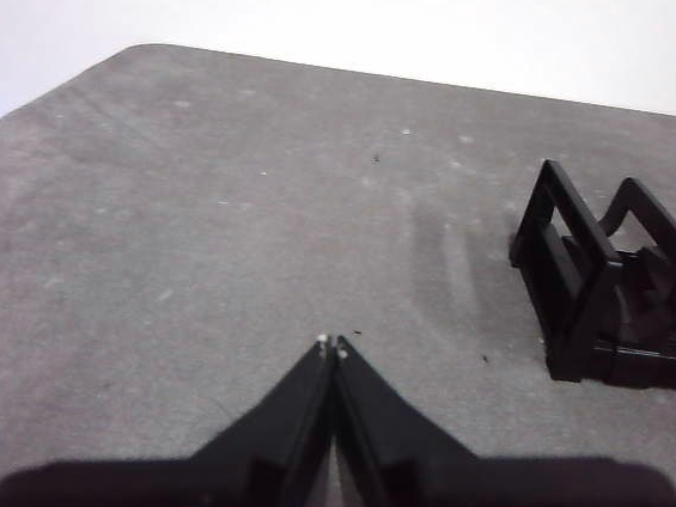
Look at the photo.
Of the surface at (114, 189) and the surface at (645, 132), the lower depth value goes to the surface at (114, 189).
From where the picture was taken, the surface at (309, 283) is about 34 centimetres away.
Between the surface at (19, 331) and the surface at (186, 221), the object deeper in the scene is the surface at (186, 221).
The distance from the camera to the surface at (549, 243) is 35 centimetres.
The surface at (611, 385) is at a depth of 30 centimetres.
